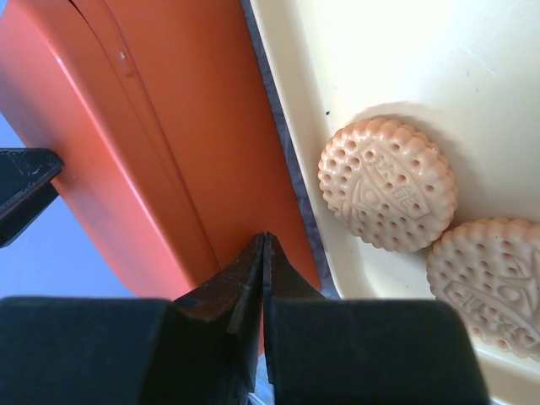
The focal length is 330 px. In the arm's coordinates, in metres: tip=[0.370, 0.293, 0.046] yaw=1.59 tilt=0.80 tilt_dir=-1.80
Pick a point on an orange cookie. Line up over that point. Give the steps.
Orange cookie: at (386, 179)
Going straight down, the gripper lands at: (292, 222)
Offset right in the image: about 0.041 m
Offset up in the image: about 0.047 m
Image right, in the arm's axes = (cos(yaw), sin(yaw)) = (cos(1.59), sin(1.59)) = (-0.019, 1.000)
Image up, in the arm's axes = (-sin(yaw), cos(yaw)) = (-1.000, -0.019)
Move = offset right * image right + offset up * image up = 0.041 * (-0.019, 1.000) + 0.047 * (-1.000, -0.019) = (-0.048, 0.040) m
Goal = tip + move = (0.370, 0.293) + (-0.048, 0.040) = (0.322, 0.333) m
Length of the move = sqrt((-0.048)^2 + 0.040^2) = 0.062 m
Lined up to begin with (within 0.02 m)? 0.062 >= 0.02, so no
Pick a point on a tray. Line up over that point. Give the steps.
Tray: at (449, 67)
Going straight down, the gripper lands at: (292, 222)
Offset right in the image: about 0.046 m
Offset up in the image: about 0.081 m
Image right, in the arm's axes = (cos(yaw), sin(yaw)) = (cos(1.59), sin(1.59)) = (-0.019, 1.000)
Image up, in the arm's axes = (-sin(yaw), cos(yaw)) = (-1.000, -0.019)
Move = offset right * image right + offset up * image up = 0.046 * (-0.019, 1.000) + 0.081 * (-1.000, -0.019) = (-0.082, 0.044) m
Goal = tip + move = (0.370, 0.293) + (-0.082, 0.044) = (0.288, 0.337) m
Length of the move = sqrt((-0.082)^2 + 0.044^2) = 0.093 m
Lined up to begin with (within 0.02 m)? 0.093 >= 0.02, so no
